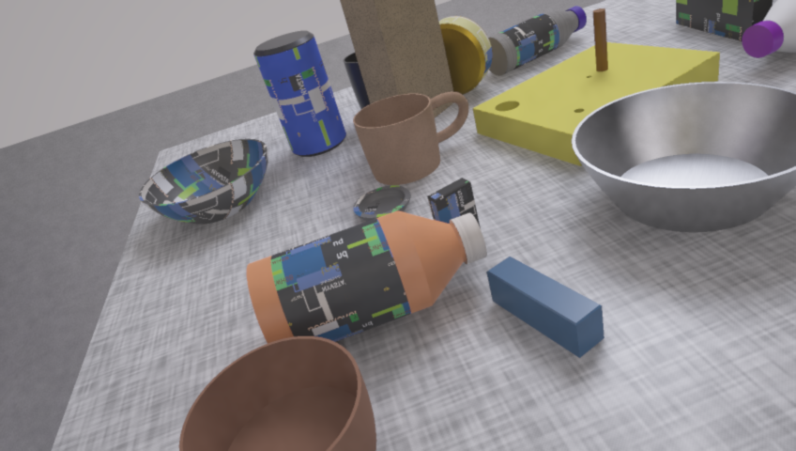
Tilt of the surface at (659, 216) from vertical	30 deg
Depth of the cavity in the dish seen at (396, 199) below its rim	0.6 cm
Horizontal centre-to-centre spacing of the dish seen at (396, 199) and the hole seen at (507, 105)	15.7 cm
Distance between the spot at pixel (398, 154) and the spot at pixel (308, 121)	14.8 cm
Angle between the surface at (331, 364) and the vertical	4 deg
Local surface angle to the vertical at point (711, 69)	0 deg
